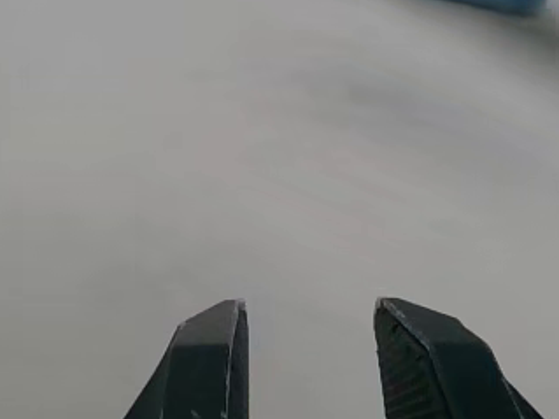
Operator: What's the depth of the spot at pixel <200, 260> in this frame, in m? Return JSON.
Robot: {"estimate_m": 0.196}
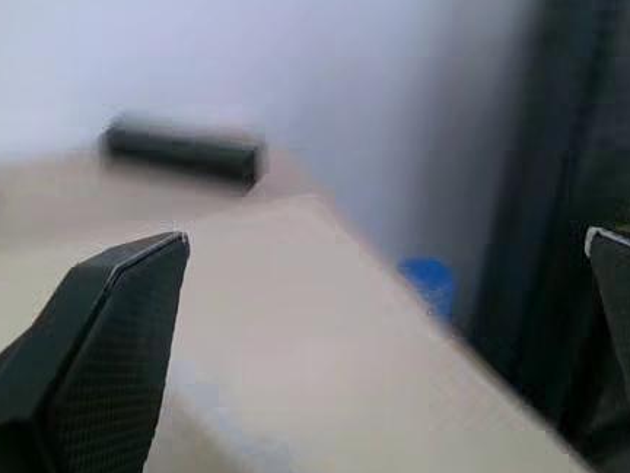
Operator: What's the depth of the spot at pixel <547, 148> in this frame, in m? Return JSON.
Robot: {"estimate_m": 0.870}
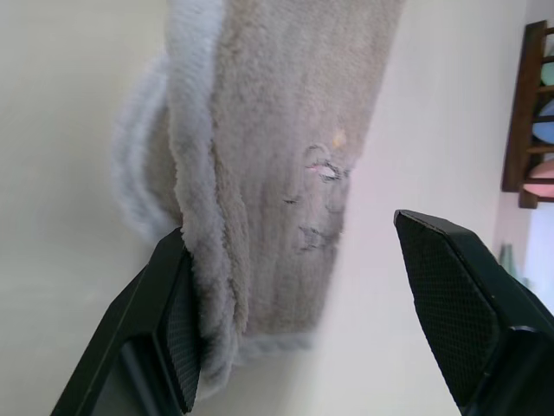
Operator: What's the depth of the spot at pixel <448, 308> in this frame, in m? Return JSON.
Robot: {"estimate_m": 0.072}
